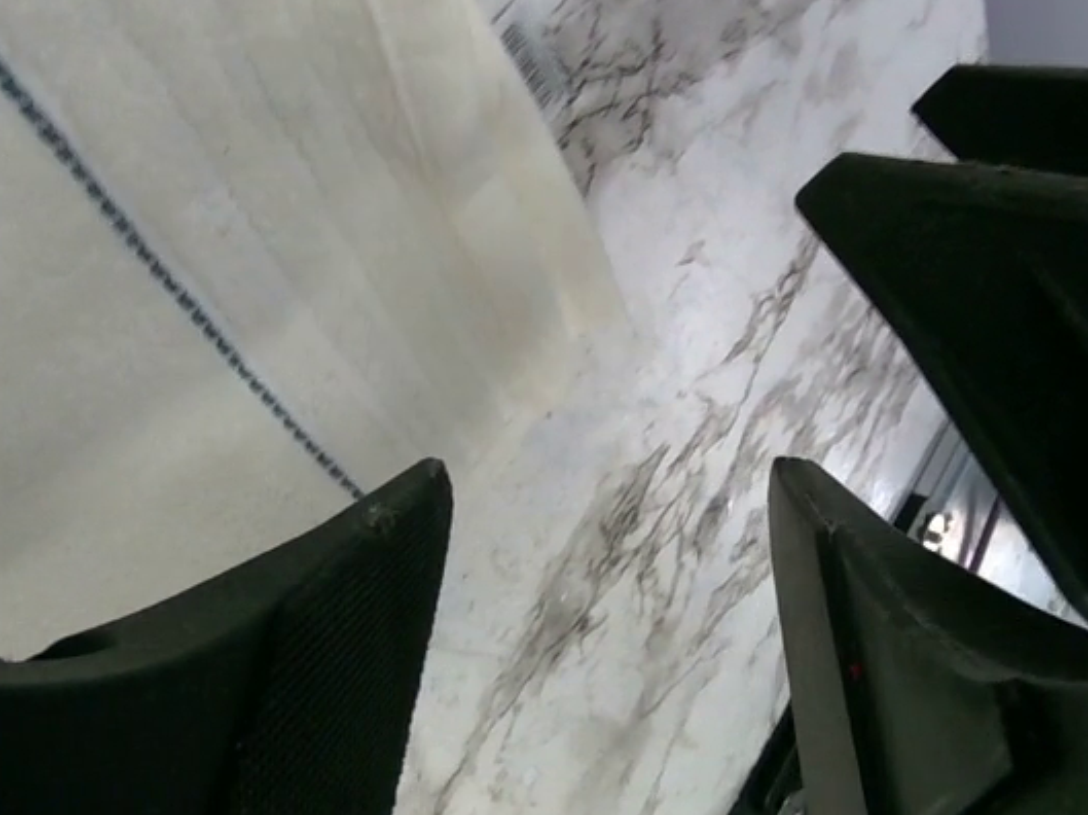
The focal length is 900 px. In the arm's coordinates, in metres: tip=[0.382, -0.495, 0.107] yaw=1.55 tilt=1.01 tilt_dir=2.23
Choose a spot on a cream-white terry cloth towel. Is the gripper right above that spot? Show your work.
Cream-white terry cloth towel: pixel (192, 272)
Going straight down, the gripper lands at: (318, 372)
Error right in the image ≈ -0.025 m
Error up in the image ≈ 0.026 m
Image right, in the arm's axes = (cos(yaw), sin(yaw)) = (cos(1.55), sin(1.55)) = (0.021, 1.000)
Image up, in the arm's axes = (-sin(yaw), cos(yaw)) = (-1.000, 0.021)
Move = error right × image right + error up × image up = -0.025 × (0.021, 1.000) + 0.026 × (-1.000, 0.021) = (-0.027, -0.024) m
Goal = tip + move = (0.382, -0.495) + (-0.027, -0.024) = (0.355, -0.519) m
Length of the move = √((-0.027)² + (-0.024)²) = 0.036 m
Lined up (within 0.02 m)? 0.036 ≥ 0.02, so no
